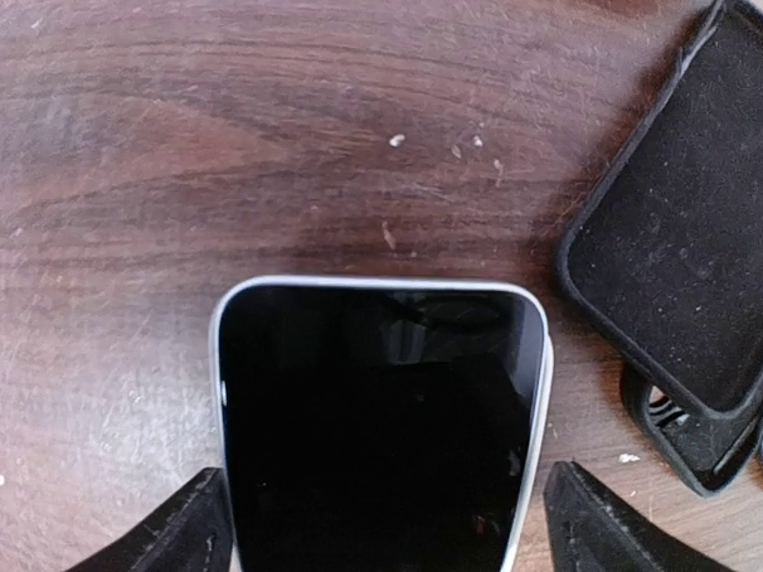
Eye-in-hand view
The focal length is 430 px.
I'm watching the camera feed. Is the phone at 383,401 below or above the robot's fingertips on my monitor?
Above
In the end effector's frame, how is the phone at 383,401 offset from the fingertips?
Left 0.002 m / up 0.024 m / forward 0.008 m
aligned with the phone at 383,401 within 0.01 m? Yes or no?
No
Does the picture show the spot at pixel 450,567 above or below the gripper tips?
Below
